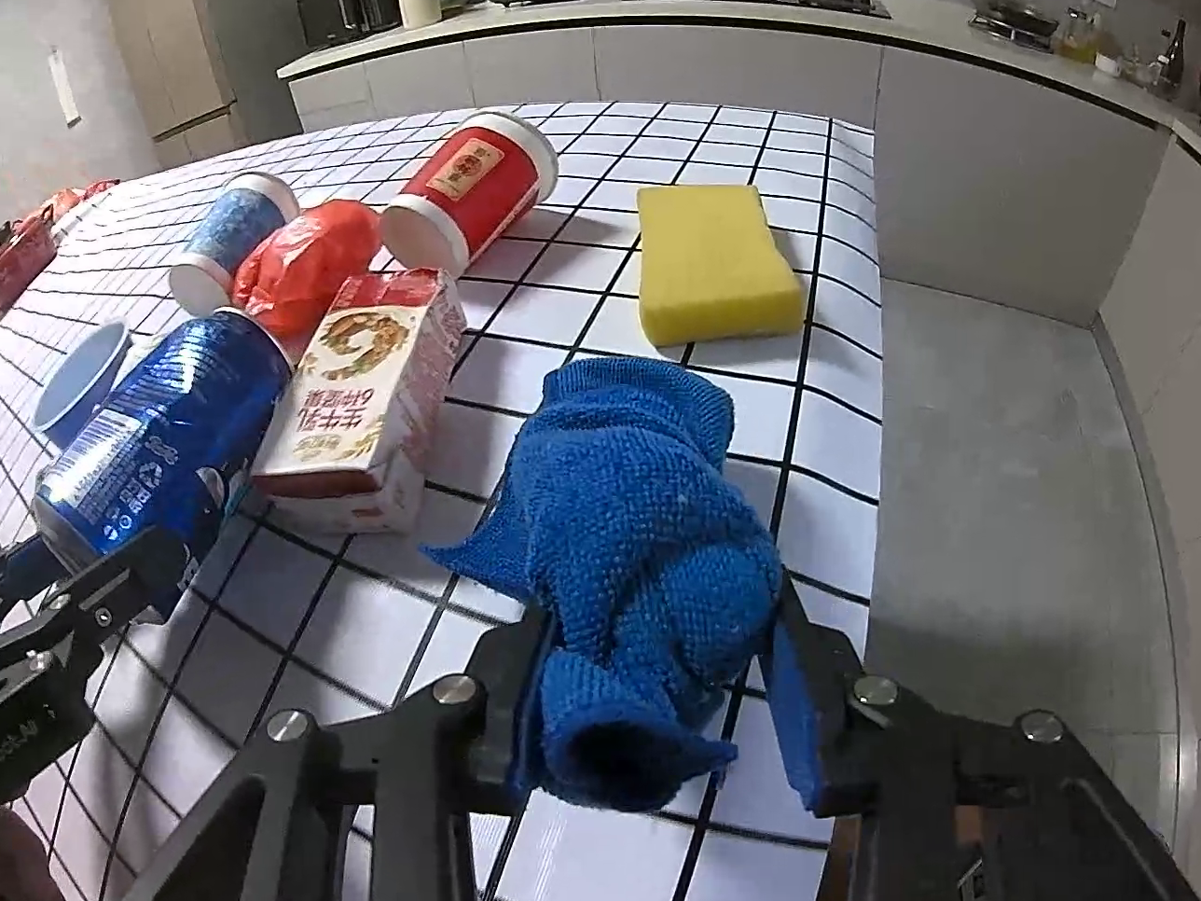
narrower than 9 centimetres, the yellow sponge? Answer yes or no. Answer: yes
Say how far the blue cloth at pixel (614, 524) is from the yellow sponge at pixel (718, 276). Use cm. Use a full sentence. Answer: The Euclidean distance from the blue cloth at pixel (614, 524) to the yellow sponge at pixel (718, 276) measures 14.6 centimetres.
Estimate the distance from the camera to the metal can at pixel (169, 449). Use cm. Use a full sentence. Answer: Seen from the camera, the metal can at pixel (169, 449) lies at a depth of 12.6 centimetres.
